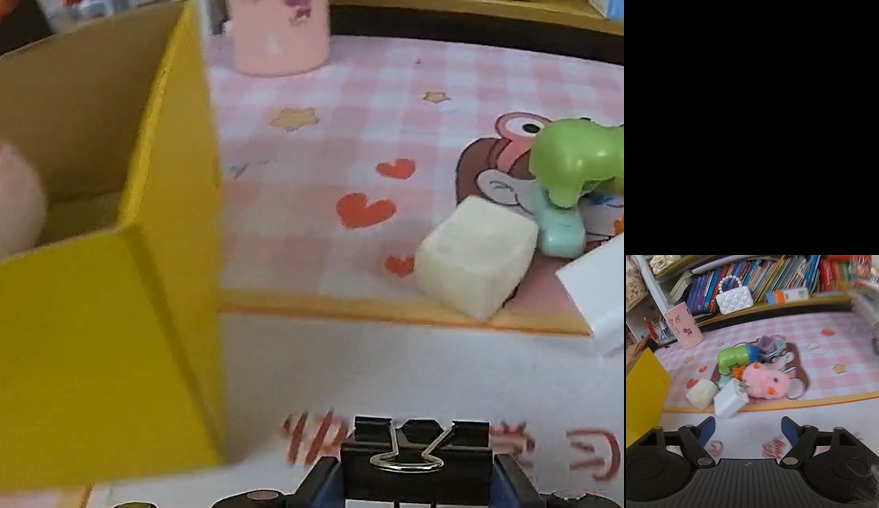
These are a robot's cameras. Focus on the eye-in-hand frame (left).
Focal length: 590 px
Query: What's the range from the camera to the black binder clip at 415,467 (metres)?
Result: 0.127 metres
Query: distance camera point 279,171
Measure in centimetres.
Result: 38.0 centimetres
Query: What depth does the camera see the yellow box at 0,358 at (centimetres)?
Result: 16.4 centimetres
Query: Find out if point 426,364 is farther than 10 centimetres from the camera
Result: yes
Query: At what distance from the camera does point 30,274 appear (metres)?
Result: 0.146 metres
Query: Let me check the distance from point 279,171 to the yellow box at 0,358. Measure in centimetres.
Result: 24.3 centimetres
